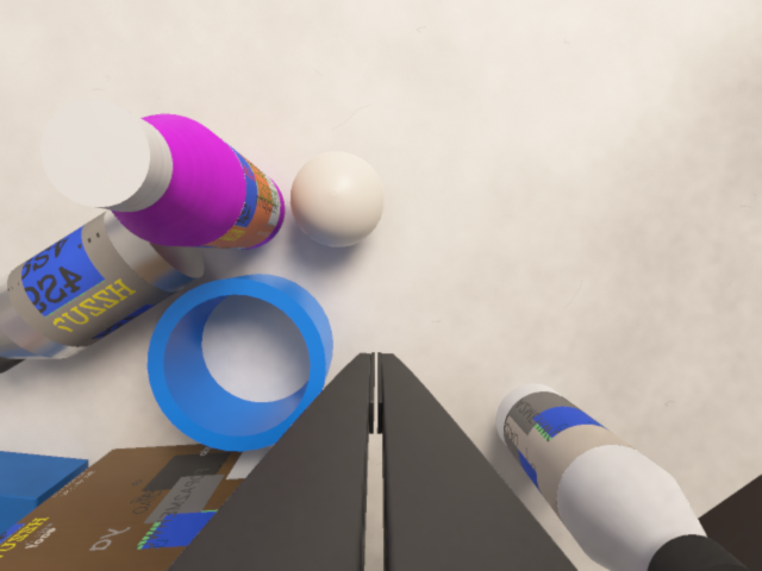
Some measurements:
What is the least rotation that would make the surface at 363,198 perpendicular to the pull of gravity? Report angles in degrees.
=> 35 deg
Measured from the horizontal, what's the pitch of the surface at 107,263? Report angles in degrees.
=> 7 deg
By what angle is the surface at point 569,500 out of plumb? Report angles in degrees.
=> 0 deg
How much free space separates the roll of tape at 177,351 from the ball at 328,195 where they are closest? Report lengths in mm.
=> 31 mm
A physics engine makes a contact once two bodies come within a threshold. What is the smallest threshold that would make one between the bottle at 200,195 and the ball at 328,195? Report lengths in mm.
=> 9 mm
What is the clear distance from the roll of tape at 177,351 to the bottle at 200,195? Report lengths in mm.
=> 16 mm
